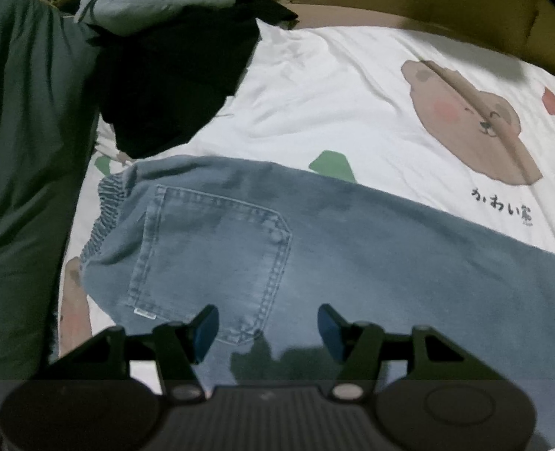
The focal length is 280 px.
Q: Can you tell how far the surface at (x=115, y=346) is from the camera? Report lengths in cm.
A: 7.3 cm
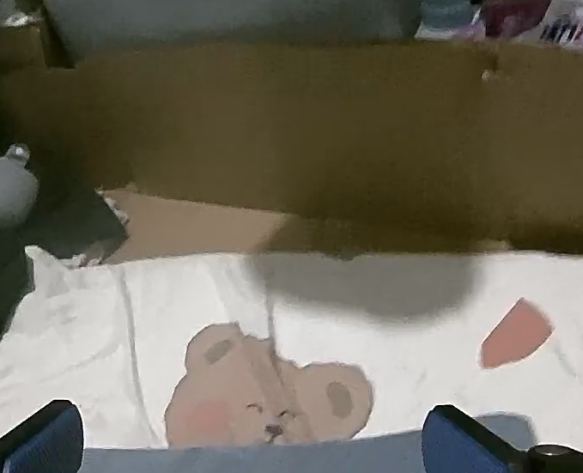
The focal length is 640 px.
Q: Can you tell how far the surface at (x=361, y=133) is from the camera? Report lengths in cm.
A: 63.2 cm
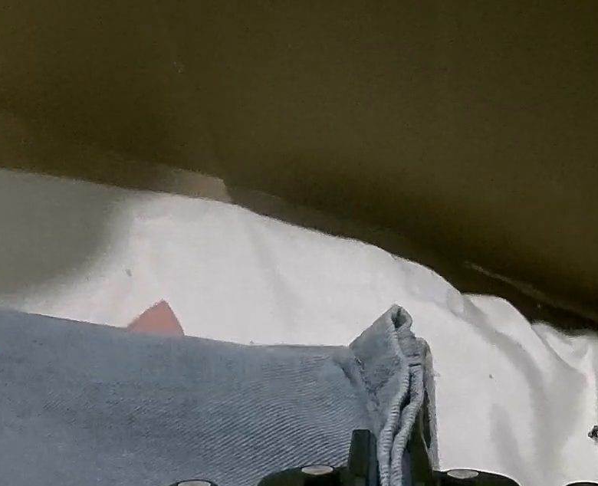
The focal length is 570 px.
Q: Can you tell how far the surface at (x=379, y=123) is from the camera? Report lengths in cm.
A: 20.6 cm
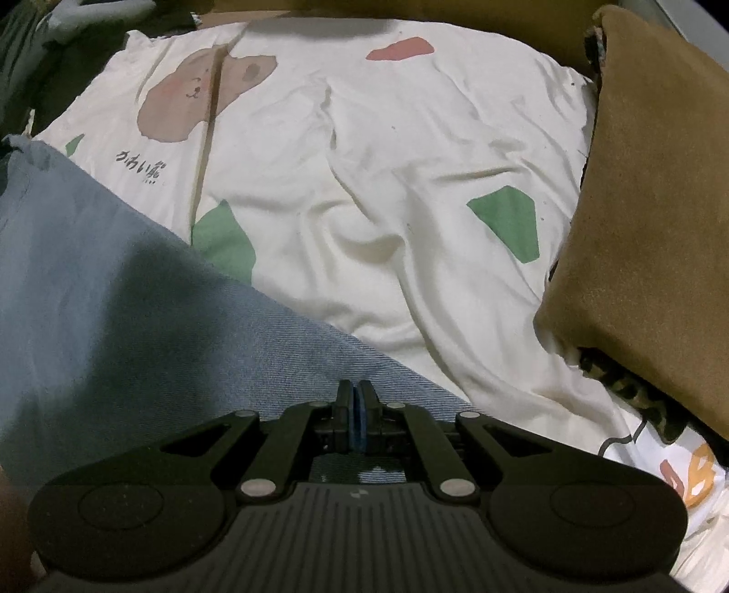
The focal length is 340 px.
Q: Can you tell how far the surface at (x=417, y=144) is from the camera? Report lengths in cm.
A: 22.1 cm
